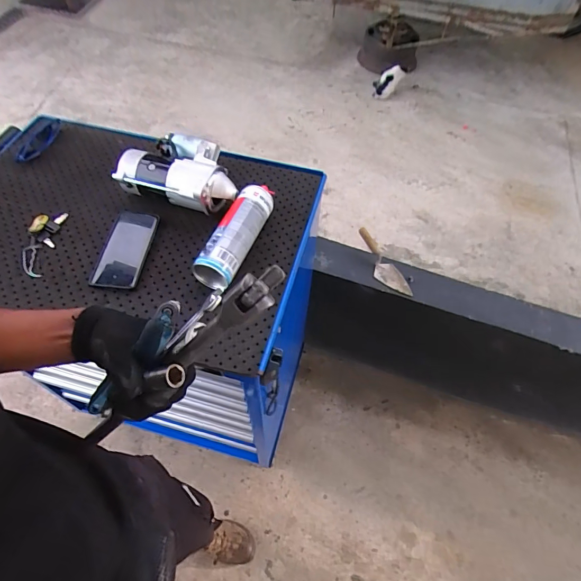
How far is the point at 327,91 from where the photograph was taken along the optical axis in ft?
8.739

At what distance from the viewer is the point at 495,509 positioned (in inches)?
53.57

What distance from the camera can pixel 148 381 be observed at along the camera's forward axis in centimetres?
35.8

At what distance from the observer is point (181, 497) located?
0.760 meters

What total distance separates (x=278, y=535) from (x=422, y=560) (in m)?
0.473

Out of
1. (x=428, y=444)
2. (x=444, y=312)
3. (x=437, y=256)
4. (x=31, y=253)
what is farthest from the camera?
(x=437, y=256)

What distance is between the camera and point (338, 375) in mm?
1596

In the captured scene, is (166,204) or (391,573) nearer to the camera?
(166,204)

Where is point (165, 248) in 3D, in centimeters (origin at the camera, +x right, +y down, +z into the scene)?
(-22.3, -7.4, 71.1)

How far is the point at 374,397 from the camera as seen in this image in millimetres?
1555

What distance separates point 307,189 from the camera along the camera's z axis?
2.648 ft

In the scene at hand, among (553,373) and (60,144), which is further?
(553,373)

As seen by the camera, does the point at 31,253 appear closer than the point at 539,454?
Yes

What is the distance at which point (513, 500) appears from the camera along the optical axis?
54.18 inches

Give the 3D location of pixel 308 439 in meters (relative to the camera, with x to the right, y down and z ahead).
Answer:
(0.067, 0.550, 1.465)

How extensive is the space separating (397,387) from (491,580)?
2.159ft

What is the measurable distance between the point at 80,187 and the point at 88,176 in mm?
33

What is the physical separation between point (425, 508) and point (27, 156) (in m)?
1.534

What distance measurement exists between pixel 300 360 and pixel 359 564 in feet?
2.341

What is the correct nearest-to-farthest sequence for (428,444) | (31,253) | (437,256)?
(31,253), (428,444), (437,256)

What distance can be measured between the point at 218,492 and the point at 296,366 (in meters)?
0.535

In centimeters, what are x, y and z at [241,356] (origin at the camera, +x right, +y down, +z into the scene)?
(-7.6, 10.2, 61.1)

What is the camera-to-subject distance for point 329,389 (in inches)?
61.75
